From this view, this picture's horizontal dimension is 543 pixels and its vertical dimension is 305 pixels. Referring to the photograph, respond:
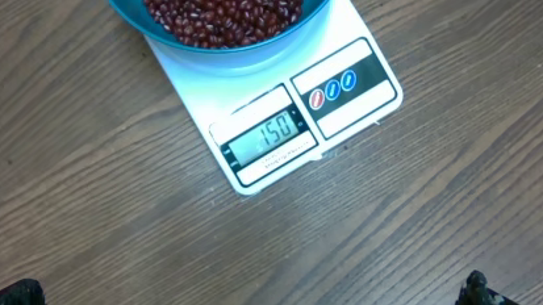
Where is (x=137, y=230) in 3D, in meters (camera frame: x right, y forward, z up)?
(-0.108, 0.340, -0.063)

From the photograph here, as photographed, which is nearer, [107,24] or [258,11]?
[258,11]

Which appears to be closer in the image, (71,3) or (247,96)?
(247,96)

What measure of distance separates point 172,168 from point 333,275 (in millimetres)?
154

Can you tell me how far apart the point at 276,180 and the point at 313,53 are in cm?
10.4

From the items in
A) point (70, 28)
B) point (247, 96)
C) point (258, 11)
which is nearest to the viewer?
point (258, 11)

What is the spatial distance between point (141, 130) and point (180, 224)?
0.083m

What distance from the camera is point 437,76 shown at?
356mm

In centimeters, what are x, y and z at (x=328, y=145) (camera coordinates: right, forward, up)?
(4.4, 33.5, 0.6)

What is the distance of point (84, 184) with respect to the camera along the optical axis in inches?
13.45

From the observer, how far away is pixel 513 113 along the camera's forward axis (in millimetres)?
355

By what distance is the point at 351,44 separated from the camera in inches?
13.13

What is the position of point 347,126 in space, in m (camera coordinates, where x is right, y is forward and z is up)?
(0.059, 0.336, 0.020)

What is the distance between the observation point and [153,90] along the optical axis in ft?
1.148

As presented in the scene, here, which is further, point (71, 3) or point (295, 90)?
point (71, 3)

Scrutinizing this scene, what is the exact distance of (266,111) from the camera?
1.087ft

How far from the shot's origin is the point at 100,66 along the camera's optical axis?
350 mm

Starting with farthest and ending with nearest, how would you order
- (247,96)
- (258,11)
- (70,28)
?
(70,28) → (247,96) → (258,11)

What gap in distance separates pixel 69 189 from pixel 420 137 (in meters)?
0.289

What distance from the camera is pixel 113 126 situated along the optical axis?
1.136ft

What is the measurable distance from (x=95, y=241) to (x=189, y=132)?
116 mm

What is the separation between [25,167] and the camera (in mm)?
342

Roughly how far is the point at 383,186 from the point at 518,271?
128 mm
